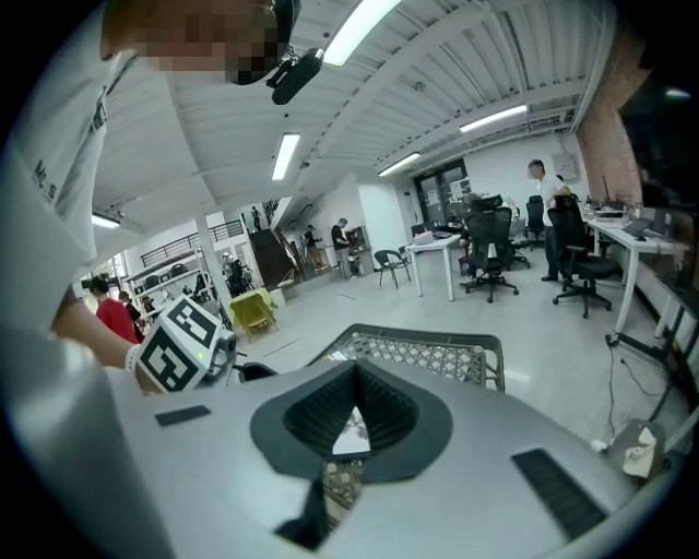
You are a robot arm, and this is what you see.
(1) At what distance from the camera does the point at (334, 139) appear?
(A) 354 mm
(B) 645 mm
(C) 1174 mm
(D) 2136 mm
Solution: D
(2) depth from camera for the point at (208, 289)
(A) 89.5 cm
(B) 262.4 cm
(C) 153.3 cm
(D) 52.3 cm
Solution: B
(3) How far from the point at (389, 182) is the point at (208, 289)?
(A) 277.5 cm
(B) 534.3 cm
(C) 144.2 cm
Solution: B
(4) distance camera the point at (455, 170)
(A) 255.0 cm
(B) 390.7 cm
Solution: B
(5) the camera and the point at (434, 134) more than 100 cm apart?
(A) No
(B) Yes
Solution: B
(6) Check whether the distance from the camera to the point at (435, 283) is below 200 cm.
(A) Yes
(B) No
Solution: B
